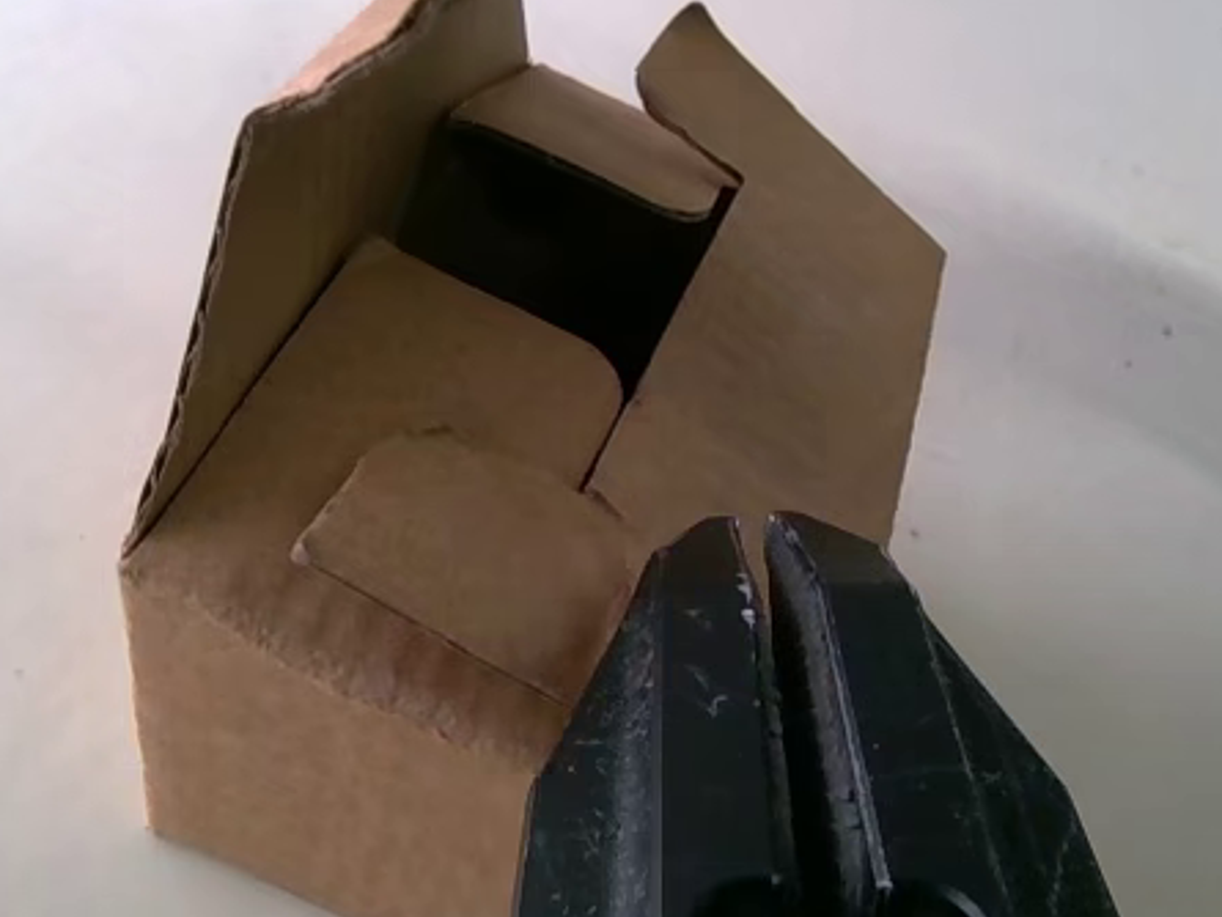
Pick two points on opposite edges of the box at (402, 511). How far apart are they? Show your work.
Real size ≈ 12.7 cm
Edges: (149, 798), (776, 91)
Size in pixels = √((776 − 149)² + (798 − 91)²) = 945 px
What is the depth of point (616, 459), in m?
0.110
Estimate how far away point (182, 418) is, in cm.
9.3
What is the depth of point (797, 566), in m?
0.080
